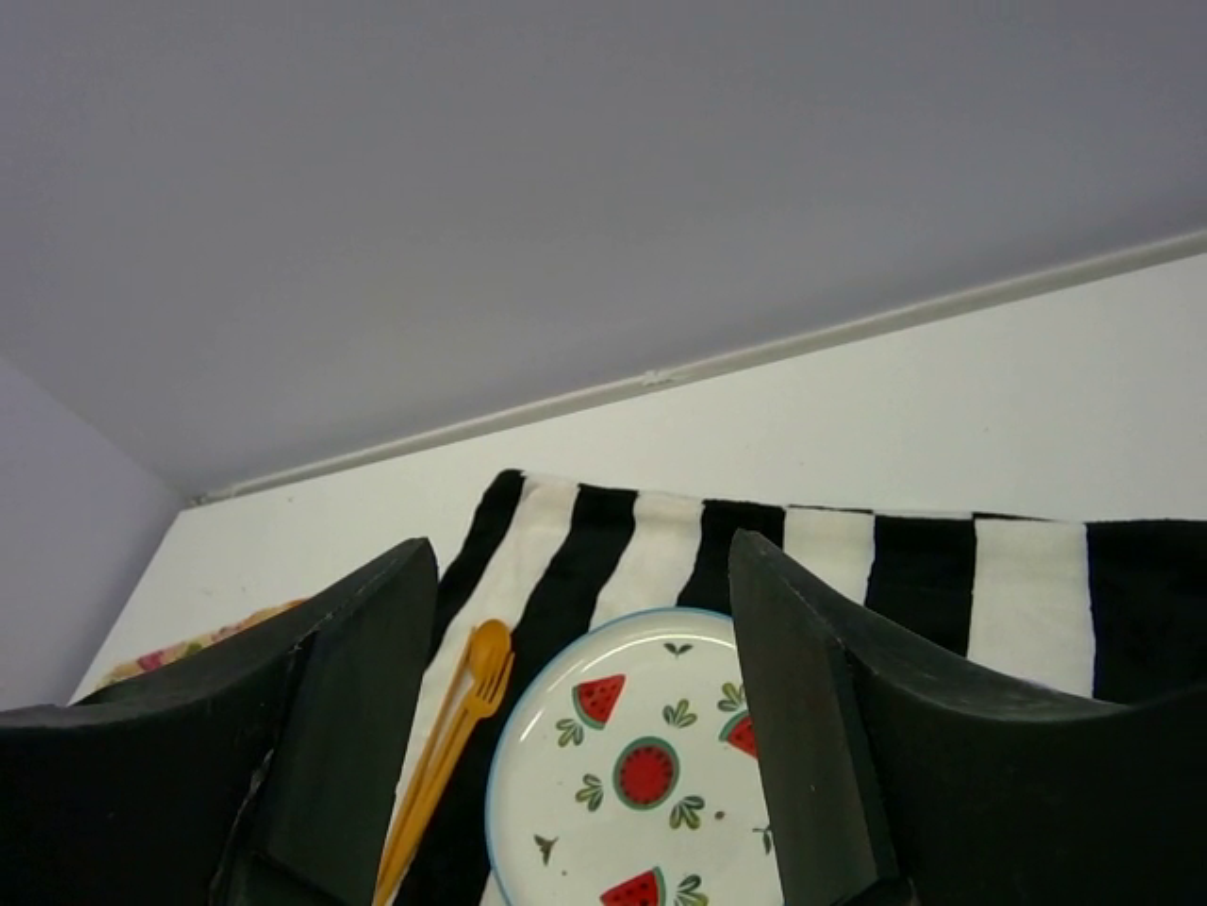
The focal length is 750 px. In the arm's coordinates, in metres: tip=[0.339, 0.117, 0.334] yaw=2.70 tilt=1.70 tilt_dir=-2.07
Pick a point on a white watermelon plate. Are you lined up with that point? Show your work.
White watermelon plate: pixel (642, 776)
Spot straight below the gripper: below the picture
Offset right in the picture ≈ -0.109 m
Offset up in the picture ≈ 0.098 m
Picture right, in the arm's axes = (cos(yaw), sin(yaw)) = (cos(2.70), sin(2.70)) = (-0.904, 0.427)
Picture up, in the arm's axes = (-sin(yaw), cos(yaw)) = (-0.427, -0.904)
Move = offset right · picture right + offset up · picture up = -0.109 · (-0.904, 0.427) + 0.098 · (-0.427, -0.904) = (0.057, -0.135) m
New position = tip + move = (0.339, 0.117) + (0.057, -0.135) = (0.396, -0.018) m
Distance to move = √(0.057² + (-0.135)²) = 0.147 m
Lined up (within 0.02 m)? 0.147 ≥ 0.02, so no
